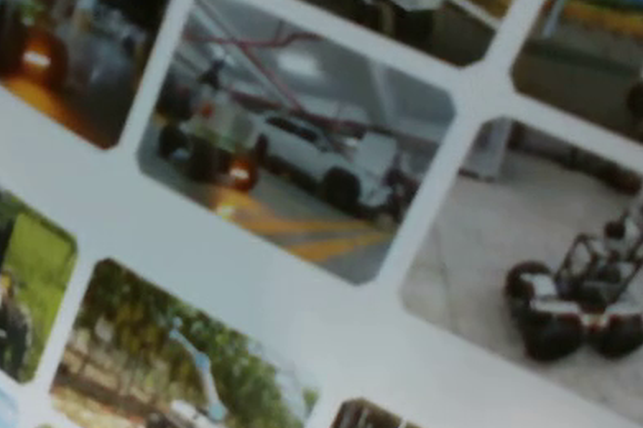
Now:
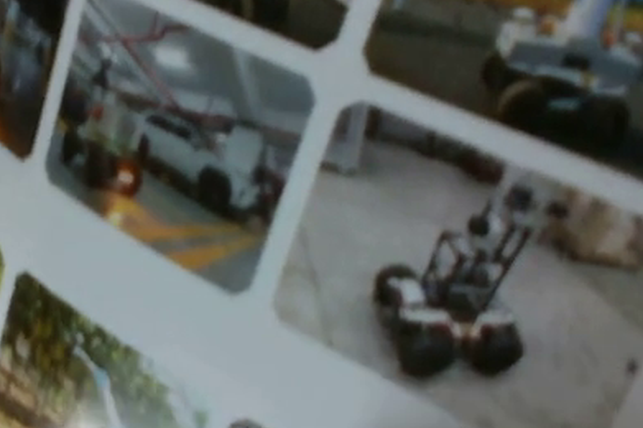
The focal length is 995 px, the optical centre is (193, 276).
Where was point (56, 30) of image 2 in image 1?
[153, 26]
